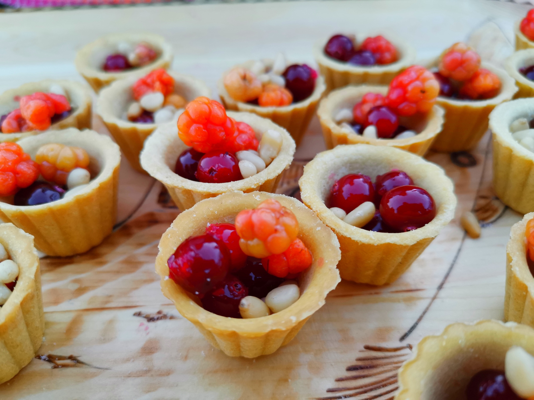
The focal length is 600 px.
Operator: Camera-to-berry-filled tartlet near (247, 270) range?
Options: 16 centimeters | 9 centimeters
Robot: 16 centimeters
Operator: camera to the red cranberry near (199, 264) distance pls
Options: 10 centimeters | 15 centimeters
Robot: 15 centimeters
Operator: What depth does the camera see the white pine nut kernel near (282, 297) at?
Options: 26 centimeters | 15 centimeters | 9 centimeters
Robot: 15 centimeters
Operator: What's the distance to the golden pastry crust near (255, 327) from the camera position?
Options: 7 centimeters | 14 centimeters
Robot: 14 centimeters
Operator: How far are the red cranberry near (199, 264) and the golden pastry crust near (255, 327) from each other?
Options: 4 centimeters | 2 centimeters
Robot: 2 centimeters
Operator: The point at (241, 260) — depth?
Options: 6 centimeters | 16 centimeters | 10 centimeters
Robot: 16 centimeters
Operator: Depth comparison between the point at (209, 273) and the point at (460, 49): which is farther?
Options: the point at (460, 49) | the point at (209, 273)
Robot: the point at (460, 49)
